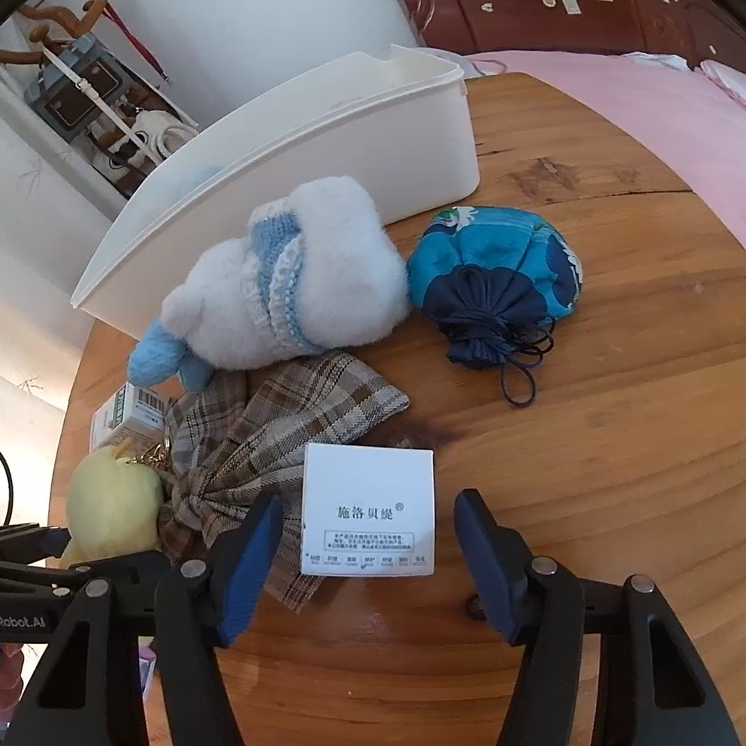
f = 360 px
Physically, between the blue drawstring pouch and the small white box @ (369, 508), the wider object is the blue drawstring pouch.
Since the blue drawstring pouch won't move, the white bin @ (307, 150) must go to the right in the image to meet it.
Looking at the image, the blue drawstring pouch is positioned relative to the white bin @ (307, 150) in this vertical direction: down.
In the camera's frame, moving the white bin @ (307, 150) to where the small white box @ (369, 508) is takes 3.1 cm to the right, 15.8 cm down and 4.3 cm back.
